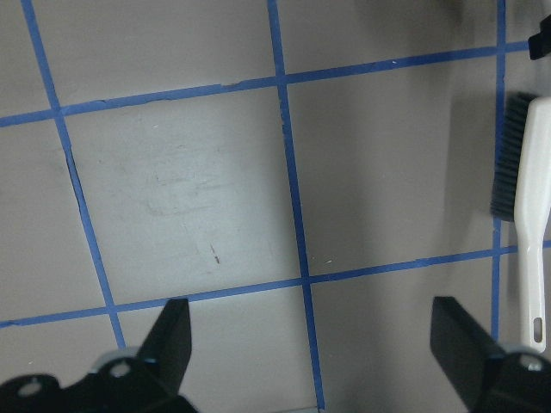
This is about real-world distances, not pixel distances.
Straight-line distance, pixel (x=190, y=141) to pixel (x=422, y=89): 26 cm.
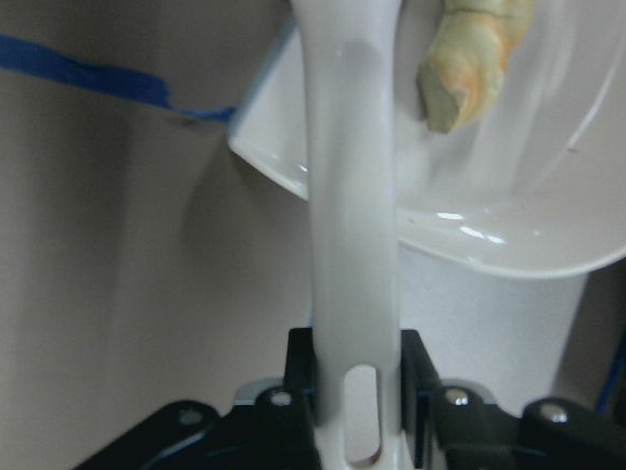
Straight-line distance, pixel (x=135, y=154) to pixel (x=509, y=137): 17 cm.
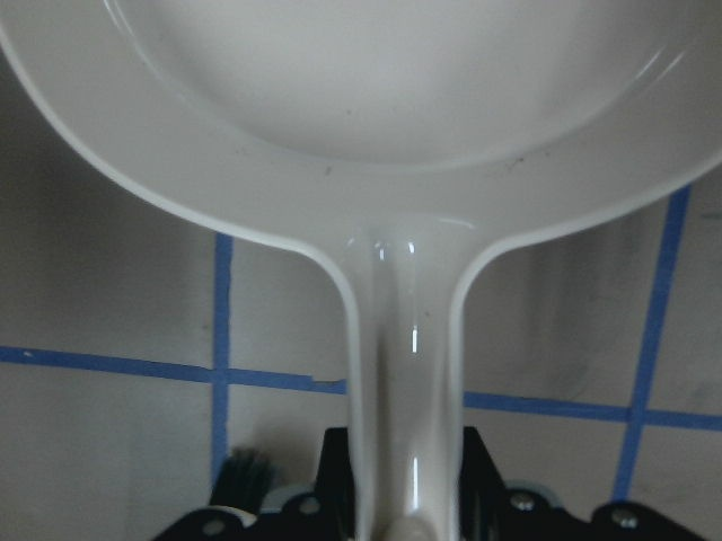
Straight-line distance, pixel (x=51, y=230) to pixel (x=262, y=362): 14 cm.
